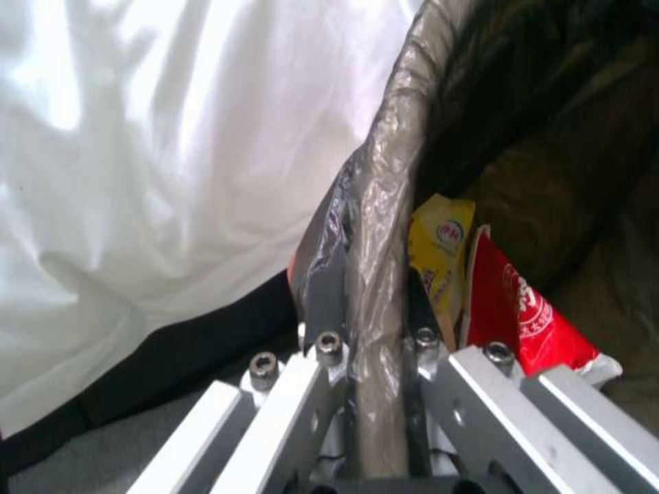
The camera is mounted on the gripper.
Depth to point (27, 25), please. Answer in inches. 5.7 in
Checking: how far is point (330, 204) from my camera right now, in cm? 13.9 cm
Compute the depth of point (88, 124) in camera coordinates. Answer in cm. 16.3 cm
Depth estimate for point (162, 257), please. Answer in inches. 8.4 in
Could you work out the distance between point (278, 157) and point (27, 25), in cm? 12.4 cm
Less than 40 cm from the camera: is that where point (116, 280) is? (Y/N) Y
